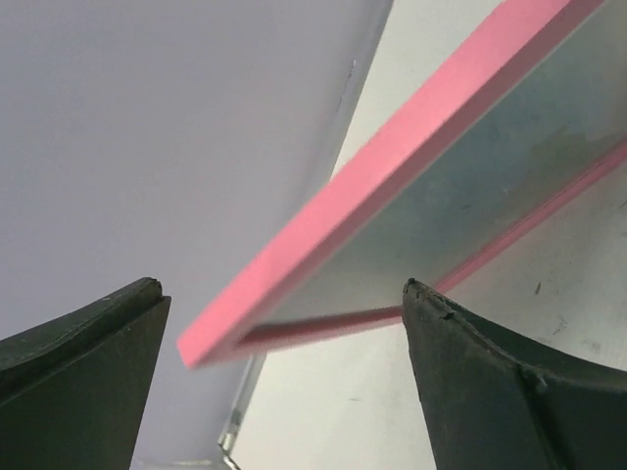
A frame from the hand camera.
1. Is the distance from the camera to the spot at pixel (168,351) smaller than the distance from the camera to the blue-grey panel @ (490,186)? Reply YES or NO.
NO
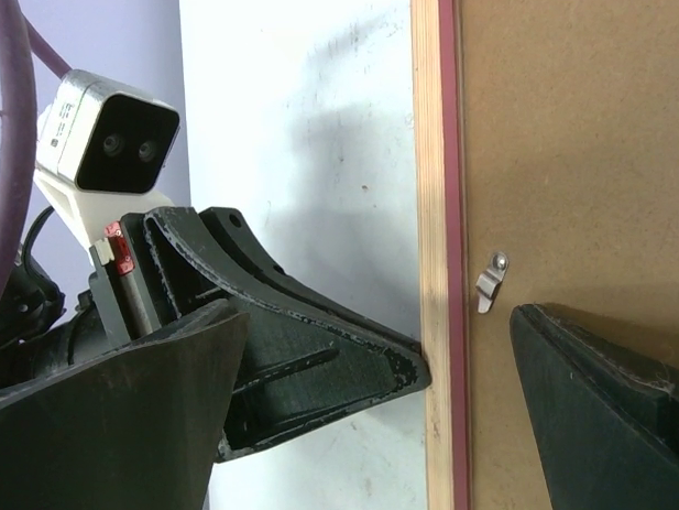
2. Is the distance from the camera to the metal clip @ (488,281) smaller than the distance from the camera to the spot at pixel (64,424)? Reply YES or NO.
NO
